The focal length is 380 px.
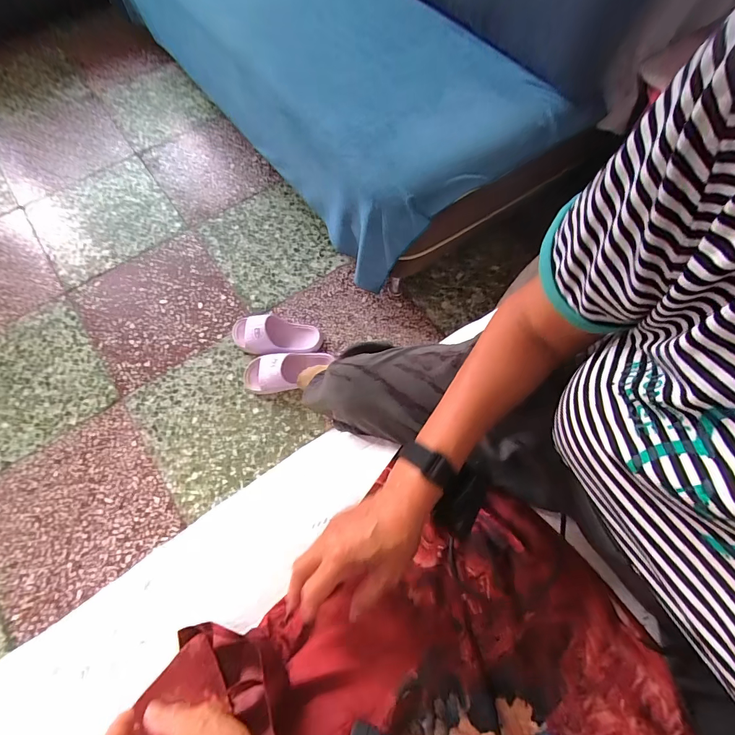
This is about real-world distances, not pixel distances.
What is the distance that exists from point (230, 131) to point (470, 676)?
1.580 meters

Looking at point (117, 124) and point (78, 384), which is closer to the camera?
point (78, 384)

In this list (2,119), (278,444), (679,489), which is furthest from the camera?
(2,119)

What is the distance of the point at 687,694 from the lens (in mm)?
368

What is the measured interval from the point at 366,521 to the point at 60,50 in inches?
85.47

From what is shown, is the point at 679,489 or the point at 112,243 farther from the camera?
the point at 112,243

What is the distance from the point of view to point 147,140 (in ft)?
4.300

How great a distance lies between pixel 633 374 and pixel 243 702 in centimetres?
43.6

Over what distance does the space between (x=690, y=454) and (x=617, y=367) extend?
0.075 m

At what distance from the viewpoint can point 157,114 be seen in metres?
1.365

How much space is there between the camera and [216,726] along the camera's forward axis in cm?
27.1

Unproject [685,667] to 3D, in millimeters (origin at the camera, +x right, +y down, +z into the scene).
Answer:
(309, 292, 373)

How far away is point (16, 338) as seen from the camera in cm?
102.1

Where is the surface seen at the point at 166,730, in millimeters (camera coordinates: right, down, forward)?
(-146, 264, 279)

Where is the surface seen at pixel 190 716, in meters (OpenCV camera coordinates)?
(-0.130, 0.256, 0.282)

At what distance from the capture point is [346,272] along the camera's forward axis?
3.658 feet

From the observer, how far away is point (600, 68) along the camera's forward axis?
0.786 m

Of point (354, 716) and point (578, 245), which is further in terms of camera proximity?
point (354, 716)

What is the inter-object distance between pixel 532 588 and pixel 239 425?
2.417 ft

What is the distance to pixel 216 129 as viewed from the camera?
1.347 m

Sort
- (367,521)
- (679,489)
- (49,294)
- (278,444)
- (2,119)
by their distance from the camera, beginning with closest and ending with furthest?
(679,489)
(367,521)
(278,444)
(49,294)
(2,119)

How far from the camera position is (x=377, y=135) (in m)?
0.778

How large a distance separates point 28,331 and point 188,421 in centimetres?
52.5
